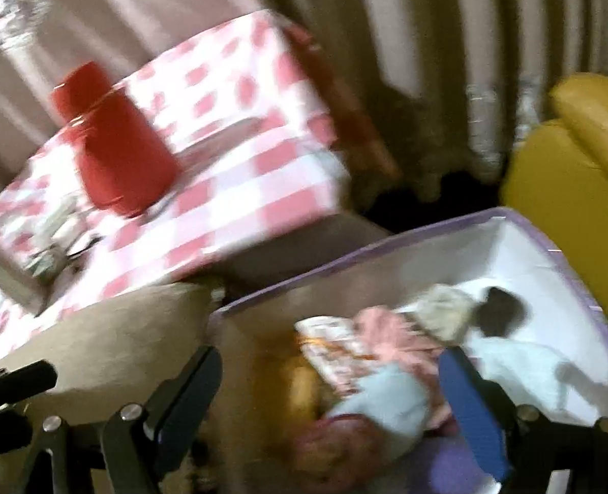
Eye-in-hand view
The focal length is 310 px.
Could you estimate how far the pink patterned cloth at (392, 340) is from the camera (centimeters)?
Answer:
26.6 cm
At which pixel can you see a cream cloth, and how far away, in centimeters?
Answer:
(443, 312), 30.3 cm
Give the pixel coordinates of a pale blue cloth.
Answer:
(392, 401)
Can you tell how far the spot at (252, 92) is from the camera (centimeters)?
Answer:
47.9 cm
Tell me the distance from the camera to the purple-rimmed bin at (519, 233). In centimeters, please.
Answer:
24.3 cm
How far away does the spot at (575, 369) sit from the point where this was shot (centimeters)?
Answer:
18.9 cm
